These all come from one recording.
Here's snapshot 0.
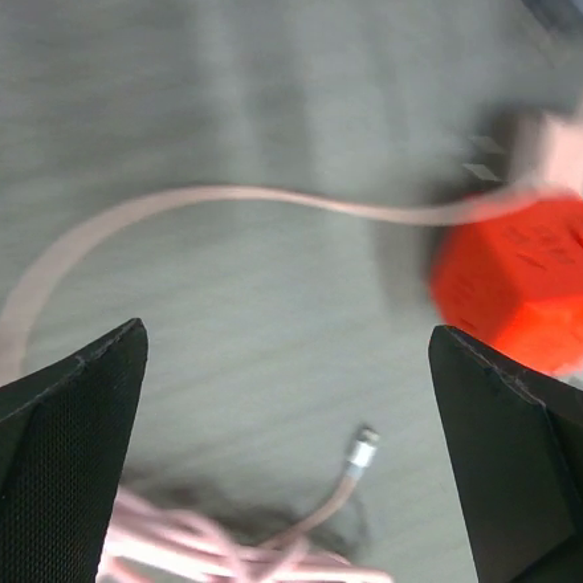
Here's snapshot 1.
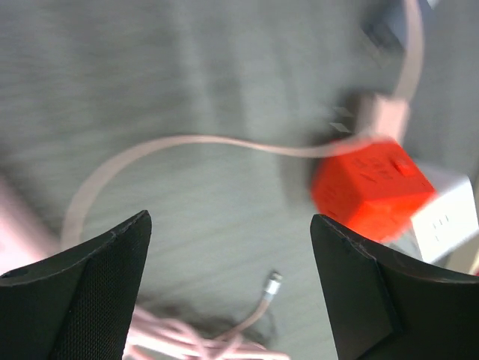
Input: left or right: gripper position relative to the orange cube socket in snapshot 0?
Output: left
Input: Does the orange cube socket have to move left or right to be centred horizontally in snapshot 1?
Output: left
